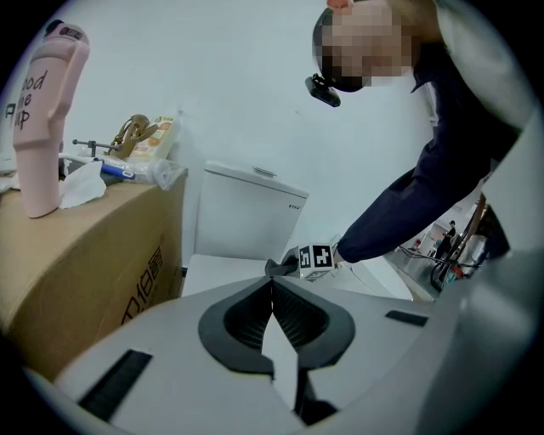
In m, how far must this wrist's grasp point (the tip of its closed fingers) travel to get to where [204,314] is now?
0.07

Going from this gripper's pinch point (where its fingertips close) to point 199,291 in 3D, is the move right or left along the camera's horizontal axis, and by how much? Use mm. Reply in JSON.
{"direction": "left", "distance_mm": 196}

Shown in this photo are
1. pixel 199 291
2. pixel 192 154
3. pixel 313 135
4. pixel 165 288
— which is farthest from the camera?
pixel 313 135

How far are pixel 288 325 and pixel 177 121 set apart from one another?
1.861 ft

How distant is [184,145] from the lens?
41.5cm

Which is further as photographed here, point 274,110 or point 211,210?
point 274,110

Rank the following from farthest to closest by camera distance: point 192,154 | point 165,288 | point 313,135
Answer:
point 313,135
point 192,154
point 165,288

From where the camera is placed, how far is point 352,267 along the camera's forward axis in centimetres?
64.6

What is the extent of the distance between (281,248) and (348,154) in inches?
25.90

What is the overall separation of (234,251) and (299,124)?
0.62 meters

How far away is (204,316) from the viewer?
5.2 centimetres

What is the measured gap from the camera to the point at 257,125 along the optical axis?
18.50 inches

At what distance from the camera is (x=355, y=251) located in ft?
0.95

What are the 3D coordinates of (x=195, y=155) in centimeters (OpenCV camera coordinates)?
(-31.4, -25.0, 44.7)

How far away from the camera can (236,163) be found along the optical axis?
513 millimetres

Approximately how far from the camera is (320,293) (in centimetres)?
7.7

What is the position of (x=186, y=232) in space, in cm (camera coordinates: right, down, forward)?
(-41.9, 7.5, 55.8)

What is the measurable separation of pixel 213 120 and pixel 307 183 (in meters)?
0.52

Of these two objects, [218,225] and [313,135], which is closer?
[218,225]

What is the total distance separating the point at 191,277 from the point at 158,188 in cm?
24.7

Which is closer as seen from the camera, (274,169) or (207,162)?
(207,162)

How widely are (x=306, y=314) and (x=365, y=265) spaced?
746mm

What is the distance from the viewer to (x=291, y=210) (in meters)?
0.45

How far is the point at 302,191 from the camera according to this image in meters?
0.43

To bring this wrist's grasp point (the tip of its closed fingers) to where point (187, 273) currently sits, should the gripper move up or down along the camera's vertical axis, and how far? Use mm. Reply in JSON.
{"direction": "down", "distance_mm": 103}

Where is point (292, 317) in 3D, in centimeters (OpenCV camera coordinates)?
(1.5, 7.2, 7.8)

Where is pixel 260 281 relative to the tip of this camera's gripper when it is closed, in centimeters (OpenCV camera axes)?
(-1.7, -0.1, -1.3)
